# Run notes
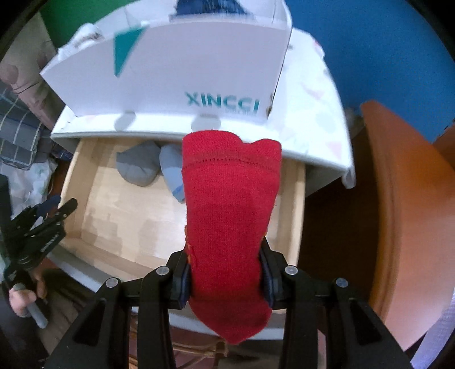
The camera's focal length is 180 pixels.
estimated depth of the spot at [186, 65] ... 11.3 cm.
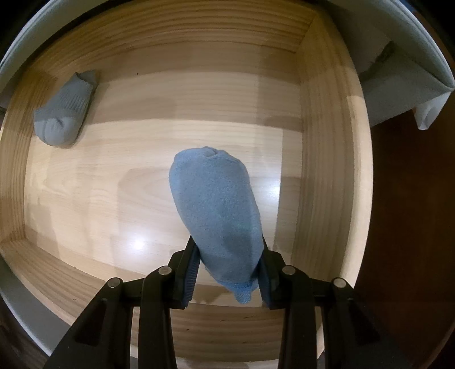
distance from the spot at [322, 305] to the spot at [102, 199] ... 24.4 cm.
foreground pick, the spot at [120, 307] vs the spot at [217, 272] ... The spot at [120, 307].
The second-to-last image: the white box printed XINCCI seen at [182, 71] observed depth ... 12.0 cm.
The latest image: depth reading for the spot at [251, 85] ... 19.1 cm.
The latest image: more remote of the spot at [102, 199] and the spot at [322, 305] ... The spot at [102, 199].
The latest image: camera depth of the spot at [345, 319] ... 4.5 cm.
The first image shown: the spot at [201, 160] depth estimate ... 8.9 cm.
